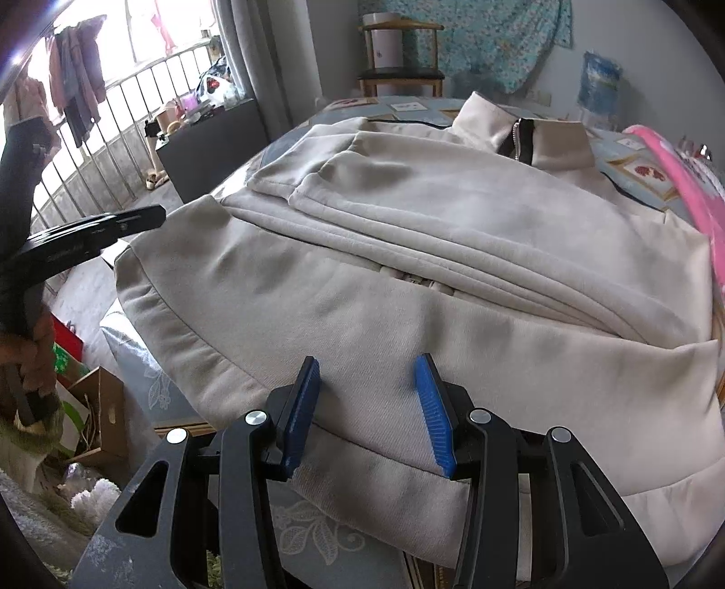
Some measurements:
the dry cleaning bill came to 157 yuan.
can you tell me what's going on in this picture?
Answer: a gripper with blue-padded fingers is reaching toward a light-coloured garment laid out on a covered table, with a chair behind it and clothes hanging by a bright window.
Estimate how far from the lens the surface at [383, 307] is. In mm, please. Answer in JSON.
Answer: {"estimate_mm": 141}
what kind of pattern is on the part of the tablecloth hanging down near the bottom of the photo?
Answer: it has a pale leafy, floral design.
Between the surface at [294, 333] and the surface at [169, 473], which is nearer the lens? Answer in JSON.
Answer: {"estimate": "surface at [169, 473]"}
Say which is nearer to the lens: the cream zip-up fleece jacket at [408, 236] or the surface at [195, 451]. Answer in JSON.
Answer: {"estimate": "surface at [195, 451]"}
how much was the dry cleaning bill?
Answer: it was 157 yuan.
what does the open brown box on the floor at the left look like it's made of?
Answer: cardboard
